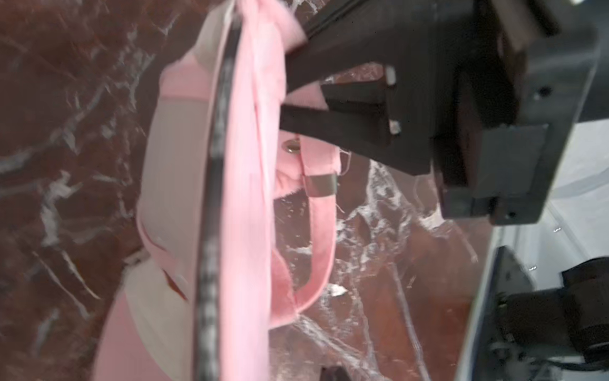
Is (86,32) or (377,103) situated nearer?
(377,103)

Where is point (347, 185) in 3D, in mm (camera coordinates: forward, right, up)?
(356, 41, 5)

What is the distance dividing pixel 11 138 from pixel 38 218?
0.05 m

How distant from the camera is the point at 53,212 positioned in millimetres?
191

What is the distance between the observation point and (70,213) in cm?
19.6

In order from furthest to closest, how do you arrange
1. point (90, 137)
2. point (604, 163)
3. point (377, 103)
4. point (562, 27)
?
point (604, 163) → point (90, 137) → point (377, 103) → point (562, 27)

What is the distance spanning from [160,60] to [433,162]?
0.23 m

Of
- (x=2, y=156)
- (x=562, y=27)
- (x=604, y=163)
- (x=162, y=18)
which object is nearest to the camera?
(x=562, y=27)

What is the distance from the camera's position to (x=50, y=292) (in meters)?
0.18

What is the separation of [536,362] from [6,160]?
52.1cm

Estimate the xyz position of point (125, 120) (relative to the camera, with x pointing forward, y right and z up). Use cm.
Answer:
(23.5, -12.5, 4.5)

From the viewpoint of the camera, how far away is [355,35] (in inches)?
4.48

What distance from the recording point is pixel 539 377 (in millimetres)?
429

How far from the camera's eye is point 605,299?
0.34 meters

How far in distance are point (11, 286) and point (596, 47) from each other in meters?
0.24

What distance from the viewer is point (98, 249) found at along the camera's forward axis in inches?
7.84

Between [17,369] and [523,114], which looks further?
[17,369]

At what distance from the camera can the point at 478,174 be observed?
11.1 centimetres

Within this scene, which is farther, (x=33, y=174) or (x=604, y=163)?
(x=604, y=163)

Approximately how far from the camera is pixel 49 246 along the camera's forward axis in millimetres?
185

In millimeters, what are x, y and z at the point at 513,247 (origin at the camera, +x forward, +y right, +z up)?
(521, 285, -74)

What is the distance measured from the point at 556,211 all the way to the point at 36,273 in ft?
2.48
